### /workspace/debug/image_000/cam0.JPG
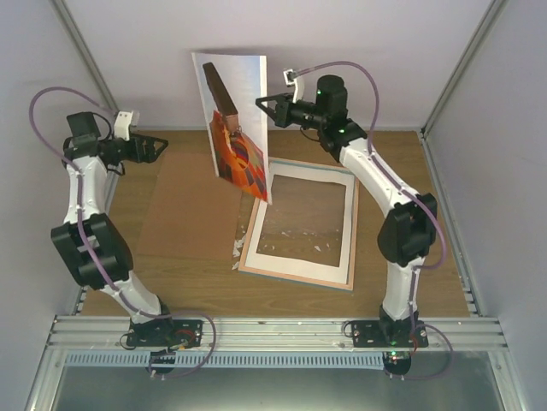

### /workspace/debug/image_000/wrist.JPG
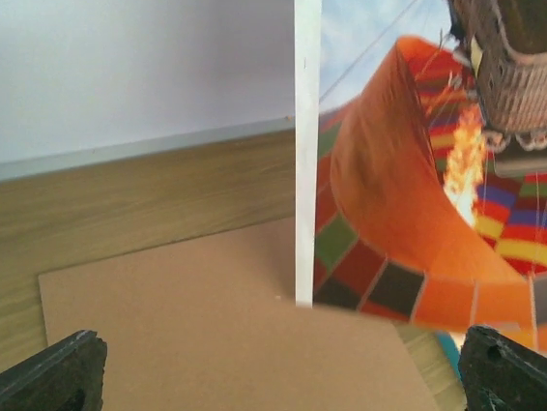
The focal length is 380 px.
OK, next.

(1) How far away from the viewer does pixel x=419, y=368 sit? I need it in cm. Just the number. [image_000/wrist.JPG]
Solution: 37.3
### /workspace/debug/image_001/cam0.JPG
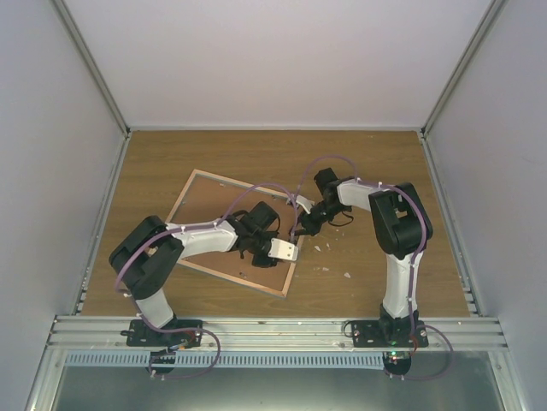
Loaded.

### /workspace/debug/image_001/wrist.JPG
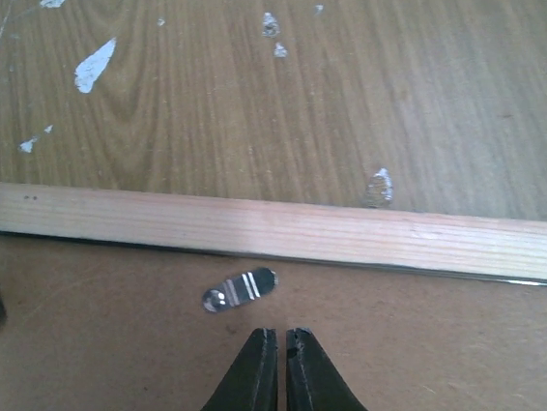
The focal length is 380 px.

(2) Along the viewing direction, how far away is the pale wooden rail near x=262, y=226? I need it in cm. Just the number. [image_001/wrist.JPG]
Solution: 10.3
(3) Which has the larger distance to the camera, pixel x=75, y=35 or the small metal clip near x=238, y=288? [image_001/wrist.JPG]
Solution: pixel x=75, y=35
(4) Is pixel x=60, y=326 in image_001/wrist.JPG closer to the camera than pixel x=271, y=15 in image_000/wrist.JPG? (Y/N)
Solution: Y
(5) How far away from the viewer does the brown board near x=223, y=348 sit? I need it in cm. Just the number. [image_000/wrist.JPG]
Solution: 33.3
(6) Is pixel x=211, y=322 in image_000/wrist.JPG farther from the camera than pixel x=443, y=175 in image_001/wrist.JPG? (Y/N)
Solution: Y
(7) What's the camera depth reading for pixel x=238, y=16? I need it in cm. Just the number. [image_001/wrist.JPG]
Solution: 13.6
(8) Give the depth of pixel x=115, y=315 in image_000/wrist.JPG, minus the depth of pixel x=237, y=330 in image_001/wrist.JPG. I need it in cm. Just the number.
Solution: 21.6
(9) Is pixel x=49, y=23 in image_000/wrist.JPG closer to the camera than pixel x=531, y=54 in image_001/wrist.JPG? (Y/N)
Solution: N
